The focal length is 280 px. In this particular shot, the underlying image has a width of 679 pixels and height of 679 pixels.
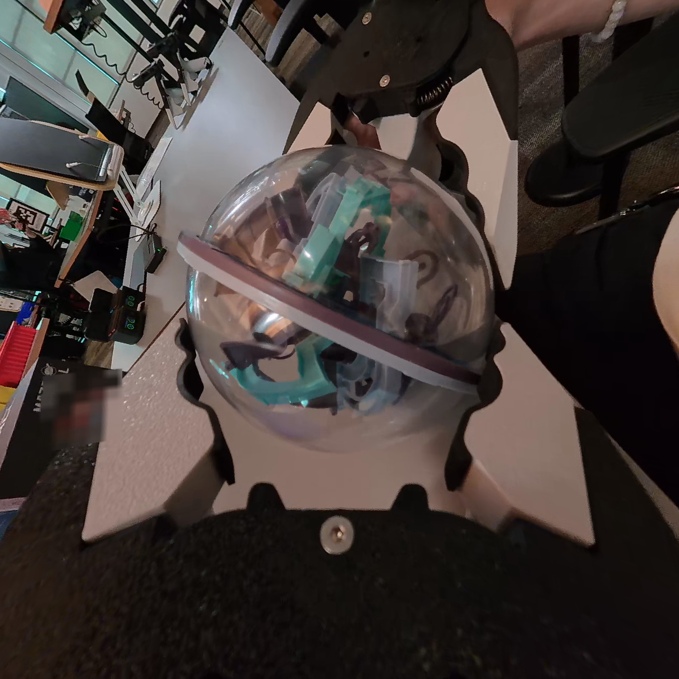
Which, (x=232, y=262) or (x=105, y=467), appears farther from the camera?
(x=232, y=262)

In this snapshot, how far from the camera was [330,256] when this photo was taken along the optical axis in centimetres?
10.1

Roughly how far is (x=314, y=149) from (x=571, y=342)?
0.770 feet

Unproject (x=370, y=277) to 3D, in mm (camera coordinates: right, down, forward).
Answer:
(11, -22, 102)

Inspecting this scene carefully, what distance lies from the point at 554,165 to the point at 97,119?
4.653 m

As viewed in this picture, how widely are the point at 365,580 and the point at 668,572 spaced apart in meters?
0.053

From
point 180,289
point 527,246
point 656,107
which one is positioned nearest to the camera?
point 656,107

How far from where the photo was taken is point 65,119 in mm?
4773

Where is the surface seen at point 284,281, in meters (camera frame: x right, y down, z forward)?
(-0.019, -0.020, 0.099)

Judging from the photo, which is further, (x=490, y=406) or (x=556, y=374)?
(x=556, y=374)

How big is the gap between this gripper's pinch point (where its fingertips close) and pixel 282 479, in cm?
19.6

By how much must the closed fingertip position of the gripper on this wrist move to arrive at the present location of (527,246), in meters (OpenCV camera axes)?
(0.595, -0.280, 0.749)

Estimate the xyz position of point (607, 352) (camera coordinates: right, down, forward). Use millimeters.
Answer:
(193, 10, 205)

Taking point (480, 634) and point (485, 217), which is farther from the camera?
point (485, 217)

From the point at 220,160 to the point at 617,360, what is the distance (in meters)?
0.801

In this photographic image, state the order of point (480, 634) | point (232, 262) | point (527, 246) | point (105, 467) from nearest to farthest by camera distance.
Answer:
1. point (480, 634)
2. point (105, 467)
3. point (232, 262)
4. point (527, 246)

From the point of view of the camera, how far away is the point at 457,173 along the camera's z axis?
19.0 cm

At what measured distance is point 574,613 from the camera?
1.67 inches

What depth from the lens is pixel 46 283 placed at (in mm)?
2779

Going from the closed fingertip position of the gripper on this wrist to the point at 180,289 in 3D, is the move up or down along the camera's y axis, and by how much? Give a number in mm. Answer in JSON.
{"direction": "up", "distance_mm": 88}

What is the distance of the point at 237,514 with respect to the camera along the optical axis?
2.10 inches

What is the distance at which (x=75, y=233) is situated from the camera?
9.055ft

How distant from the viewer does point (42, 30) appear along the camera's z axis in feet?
15.506

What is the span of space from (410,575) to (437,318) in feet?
0.262

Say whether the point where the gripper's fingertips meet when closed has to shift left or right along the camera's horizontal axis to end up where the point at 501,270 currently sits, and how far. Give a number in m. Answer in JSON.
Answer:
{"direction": "right", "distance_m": 0.075}

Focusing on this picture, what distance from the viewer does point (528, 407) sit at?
0.081 meters

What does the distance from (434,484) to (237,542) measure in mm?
173
